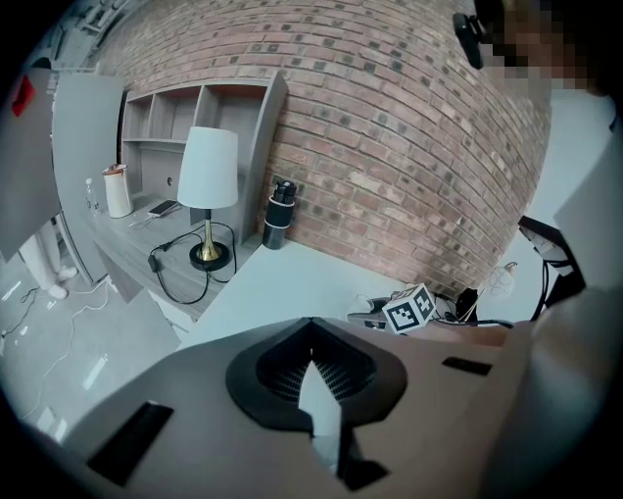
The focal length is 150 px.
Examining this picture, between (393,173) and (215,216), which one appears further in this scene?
(215,216)

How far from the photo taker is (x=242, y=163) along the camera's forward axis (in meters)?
0.493

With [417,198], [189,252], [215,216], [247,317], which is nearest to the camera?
[247,317]

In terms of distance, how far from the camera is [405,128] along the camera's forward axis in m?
0.380

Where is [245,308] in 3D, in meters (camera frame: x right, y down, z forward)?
(-0.165, 0.148, 0.338)

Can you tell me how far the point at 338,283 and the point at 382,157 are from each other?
487mm

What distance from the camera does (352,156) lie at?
18.19 inches

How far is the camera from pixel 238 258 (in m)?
0.491

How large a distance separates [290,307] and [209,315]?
206 mm

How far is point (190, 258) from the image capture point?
38.1 centimetres

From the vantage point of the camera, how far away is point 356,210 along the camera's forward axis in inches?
21.98

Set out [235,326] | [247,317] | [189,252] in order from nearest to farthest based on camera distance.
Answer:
[235,326] < [247,317] < [189,252]

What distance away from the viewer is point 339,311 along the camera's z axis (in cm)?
42.8

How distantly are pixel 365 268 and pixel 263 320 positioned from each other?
1.713ft

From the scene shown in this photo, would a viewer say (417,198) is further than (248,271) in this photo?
Yes

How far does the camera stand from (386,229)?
0.579 m

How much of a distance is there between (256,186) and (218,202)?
232mm

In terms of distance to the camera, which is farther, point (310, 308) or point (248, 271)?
point (248, 271)

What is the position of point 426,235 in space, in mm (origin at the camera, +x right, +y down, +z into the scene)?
(510, -59, 561)

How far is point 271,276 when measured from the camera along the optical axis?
455 mm

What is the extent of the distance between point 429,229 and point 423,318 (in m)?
0.494

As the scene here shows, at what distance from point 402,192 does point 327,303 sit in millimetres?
488

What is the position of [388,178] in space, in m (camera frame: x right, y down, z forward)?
(0.284, -0.260, 0.480)
